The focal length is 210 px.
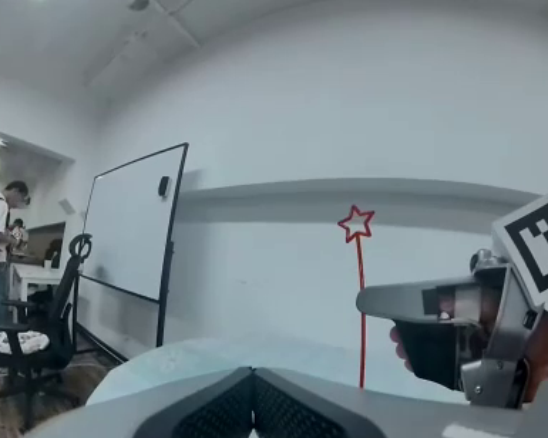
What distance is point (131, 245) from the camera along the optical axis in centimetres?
117.5

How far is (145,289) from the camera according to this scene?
1.03 metres

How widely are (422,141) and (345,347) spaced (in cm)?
99.4

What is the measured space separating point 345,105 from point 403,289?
113.1 cm

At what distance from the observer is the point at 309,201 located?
114.8cm

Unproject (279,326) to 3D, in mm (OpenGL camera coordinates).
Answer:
(37, -549, -1012)

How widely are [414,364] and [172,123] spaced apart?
1967 mm

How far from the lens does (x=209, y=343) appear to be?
71.7 cm

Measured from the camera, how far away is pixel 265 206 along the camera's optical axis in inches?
48.89

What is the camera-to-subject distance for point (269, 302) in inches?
42.09

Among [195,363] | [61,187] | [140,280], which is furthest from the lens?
[61,187]

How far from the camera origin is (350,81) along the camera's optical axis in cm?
109.1

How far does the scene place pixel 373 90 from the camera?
40.52 inches

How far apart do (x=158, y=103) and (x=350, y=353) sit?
2.45m

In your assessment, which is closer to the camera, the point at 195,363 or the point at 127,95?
the point at 195,363

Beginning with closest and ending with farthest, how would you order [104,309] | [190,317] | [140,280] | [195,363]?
[195,363], [140,280], [190,317], [104,309]

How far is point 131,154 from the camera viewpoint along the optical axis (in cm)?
178.1

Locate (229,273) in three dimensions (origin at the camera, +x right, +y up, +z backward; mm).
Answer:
(-258, -318, -1208)

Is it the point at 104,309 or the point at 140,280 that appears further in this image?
the point at 104,309

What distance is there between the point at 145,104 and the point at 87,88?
144.4 centimetres

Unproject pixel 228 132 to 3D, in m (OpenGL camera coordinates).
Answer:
(-0.272, 0.541, -1.311)

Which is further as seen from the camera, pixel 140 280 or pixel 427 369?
pixel 140 280

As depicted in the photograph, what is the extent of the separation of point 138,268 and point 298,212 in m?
0.97
